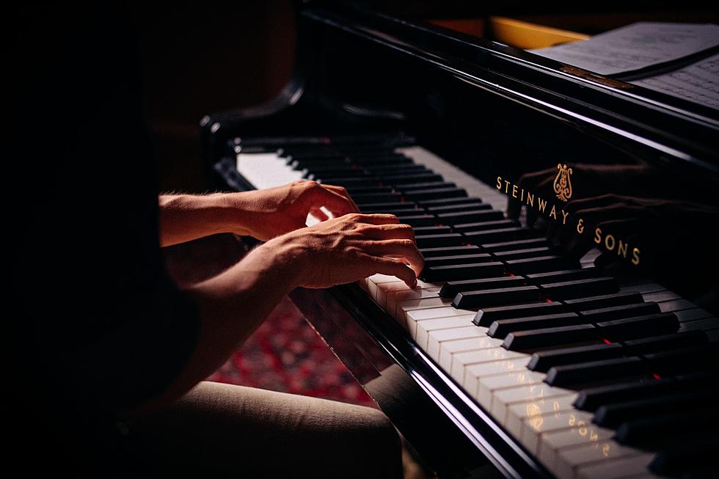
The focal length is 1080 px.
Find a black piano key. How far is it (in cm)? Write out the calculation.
Location: (648, 408)
Edge pixels: (592, 419), (714, 396)
Apparent size = sqrt((714 - 592)**2 + (419 - 396)**2) = 124 px
Real size ~ 8.0 cm
Depth = focal length * real size / apparent size = 1080 * 8.0 / 124 = 69.7 cm
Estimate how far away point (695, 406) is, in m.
0.70
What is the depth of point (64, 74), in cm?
64.7
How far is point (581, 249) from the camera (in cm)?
84.0
